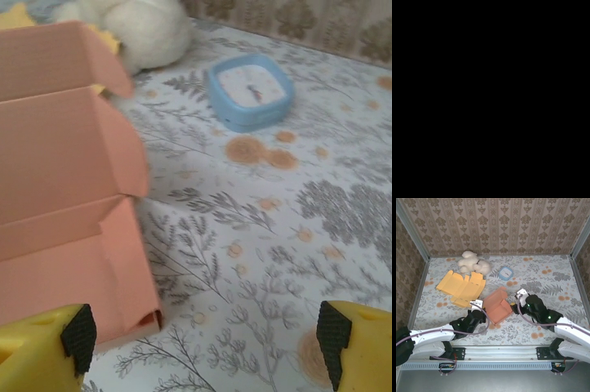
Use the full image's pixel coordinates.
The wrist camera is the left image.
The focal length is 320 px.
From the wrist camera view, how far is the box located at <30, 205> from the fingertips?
19.0cm
